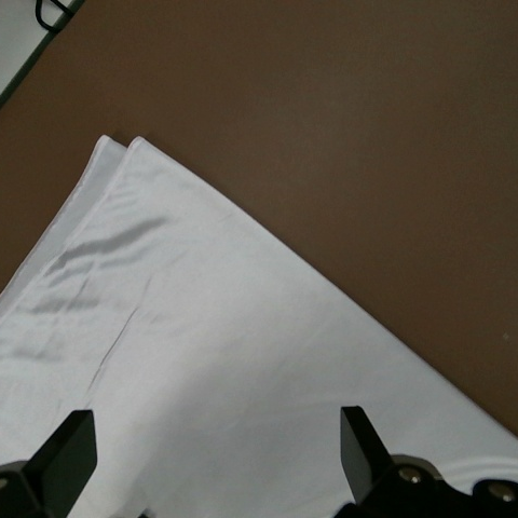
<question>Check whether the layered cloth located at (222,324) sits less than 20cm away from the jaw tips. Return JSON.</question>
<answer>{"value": false}</answer>
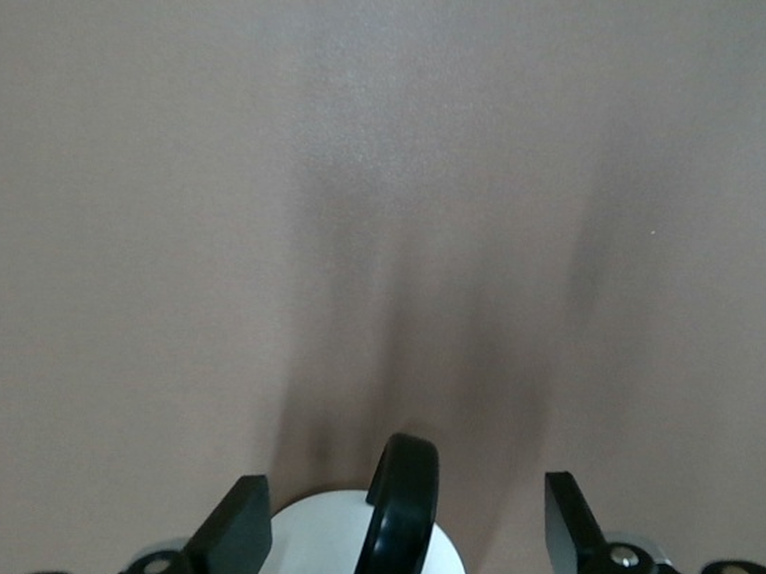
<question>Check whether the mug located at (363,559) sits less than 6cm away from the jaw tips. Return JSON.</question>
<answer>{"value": true}</answer>
